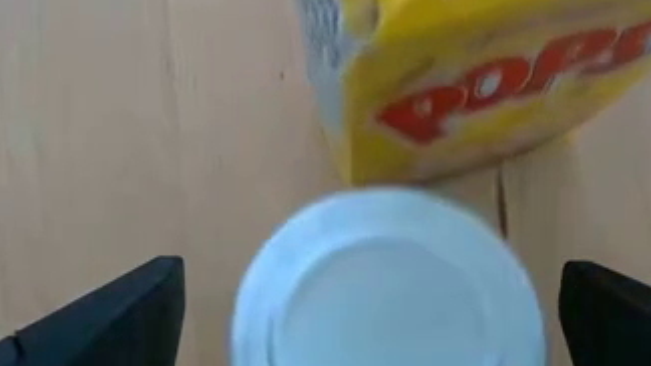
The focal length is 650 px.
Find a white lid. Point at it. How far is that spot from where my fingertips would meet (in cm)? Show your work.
Where the fingertips would meet: pixel (369, 287), depth ≈ 11.0 cm
White lid: pixel (390, 328), depth ≈ 9.1 cm
Forward = object depth - fingertip depth = 9.1 - 11.0 = -1.9 cm
Right of the fingertips ≈ 0.1 cm
Down from the fingertips ≈ 0.3 cm
Total distance = sqrt(forward^2 + right^2 + down^2) = sqrt((-1.9)^2 + 0.1^2 + 0.3^2) = 1.9 cm
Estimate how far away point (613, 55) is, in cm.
12.6
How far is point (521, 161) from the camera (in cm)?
20.0
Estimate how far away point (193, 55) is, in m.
0.22
